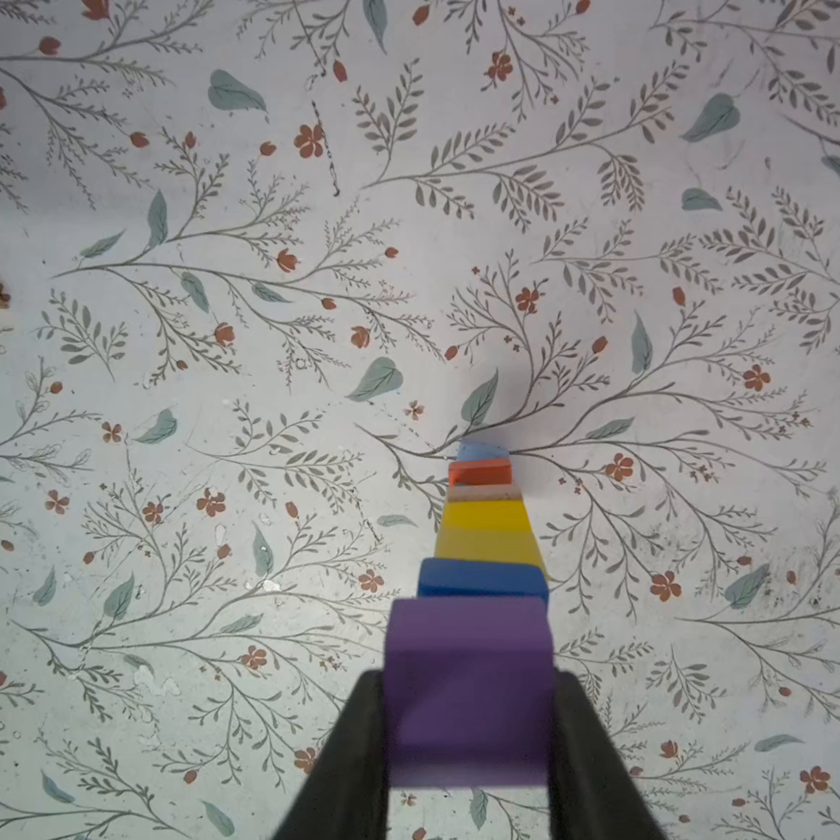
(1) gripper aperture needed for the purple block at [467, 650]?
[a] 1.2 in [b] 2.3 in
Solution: [a] 1.2 in
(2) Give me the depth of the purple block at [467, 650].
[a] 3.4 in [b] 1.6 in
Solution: [a] 3.4 in
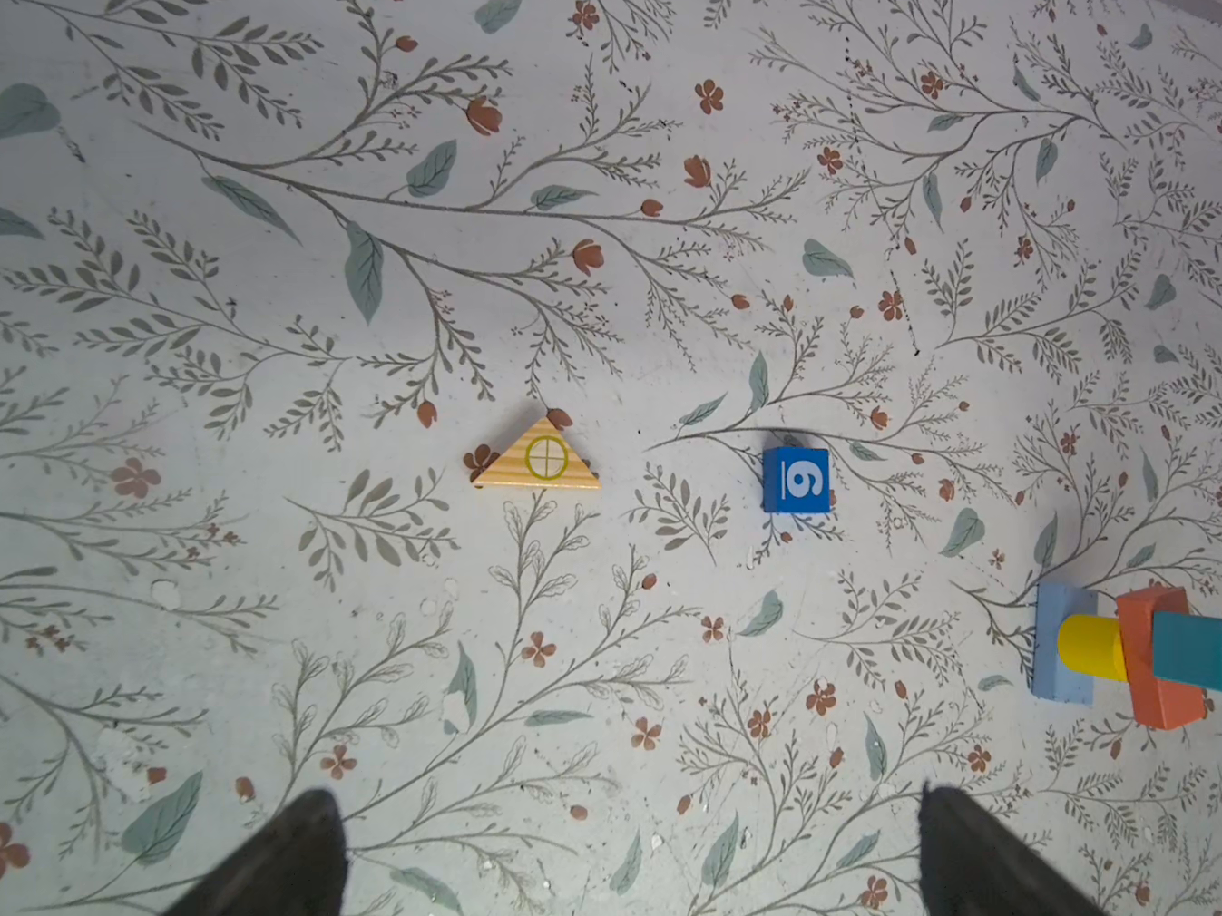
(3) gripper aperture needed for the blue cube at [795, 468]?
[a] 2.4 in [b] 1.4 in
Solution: [b] 1.4 in
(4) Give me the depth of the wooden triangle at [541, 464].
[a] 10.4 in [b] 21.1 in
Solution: [a] 10.4 in
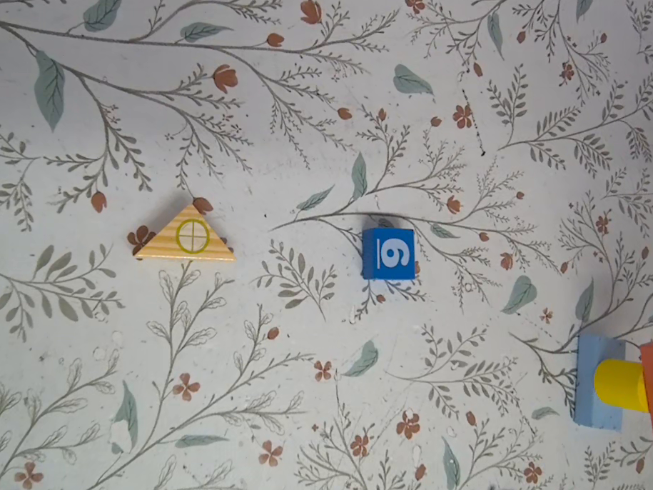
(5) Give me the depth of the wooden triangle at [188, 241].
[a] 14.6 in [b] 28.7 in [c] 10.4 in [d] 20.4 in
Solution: [c] 10.4 in
